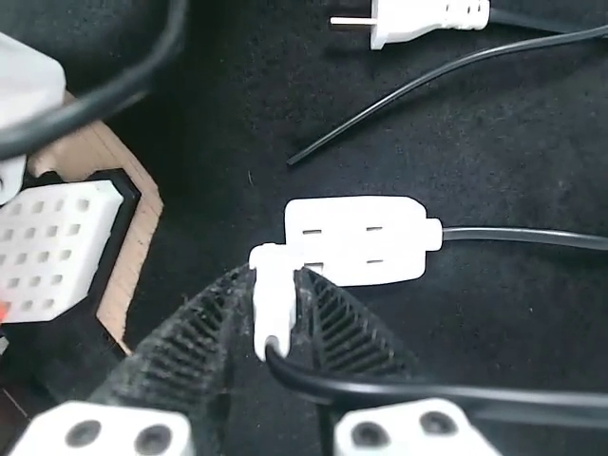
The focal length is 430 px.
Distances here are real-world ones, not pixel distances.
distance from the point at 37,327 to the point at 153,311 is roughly 5.1 cm
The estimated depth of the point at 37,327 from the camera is 18.5 cm.
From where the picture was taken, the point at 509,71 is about 15.3 cm away.
